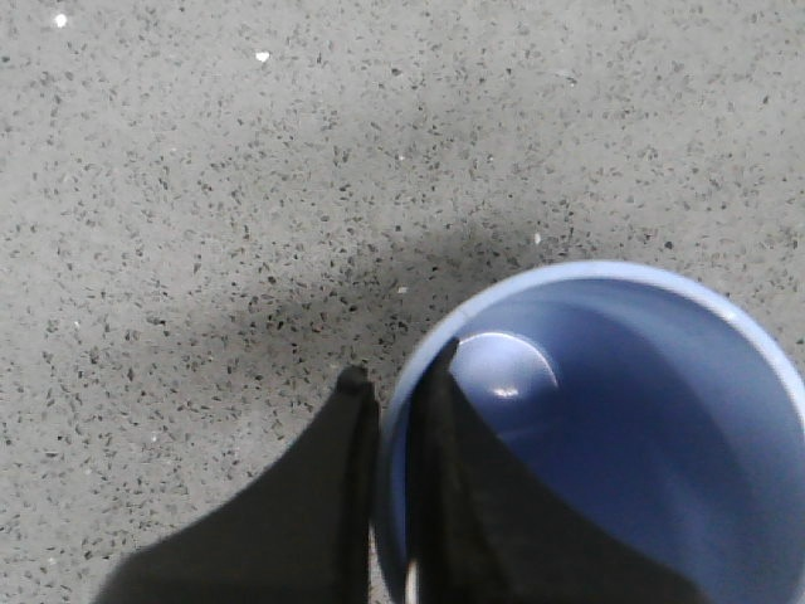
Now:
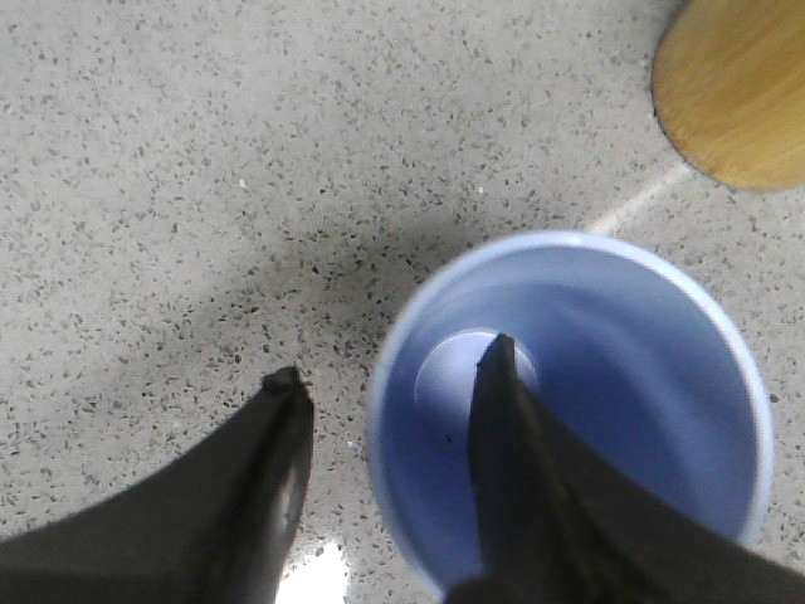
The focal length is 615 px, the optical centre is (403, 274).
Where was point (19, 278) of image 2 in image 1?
[606, 97]
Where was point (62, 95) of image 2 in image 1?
out of view
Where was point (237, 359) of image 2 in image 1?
[792, 244]
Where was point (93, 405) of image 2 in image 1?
[646, 238]
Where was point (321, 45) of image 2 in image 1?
out of view
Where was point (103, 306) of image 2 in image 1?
[678, 149]
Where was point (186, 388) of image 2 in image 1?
[738, 253]
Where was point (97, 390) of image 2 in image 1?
[653, 225]
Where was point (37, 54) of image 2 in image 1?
out of view
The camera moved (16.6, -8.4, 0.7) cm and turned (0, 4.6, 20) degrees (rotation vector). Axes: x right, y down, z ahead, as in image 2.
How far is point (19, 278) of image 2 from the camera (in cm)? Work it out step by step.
Same point in image 1: (606, 97)
Lens distortion: small
Without the rotation = (606, 97) rotated by (0, -4.6, -20) degrees = (483, 51)
Shift in x = 483 - 19 = 464 px
Pixels from centre = 483 - 403 = 80 px
Depth = (focal length * move right - pixels from centre * move ahead) / shift = (615 * 16.6 - 80 * 0.7) / 464 = (10209 - 56) / 464 = 10153 / 464 = 21.9 cm
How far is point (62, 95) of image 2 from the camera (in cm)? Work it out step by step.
Same point in image 1: out of view, so can't triangulate
Estimated depth ~ 23.2 cm
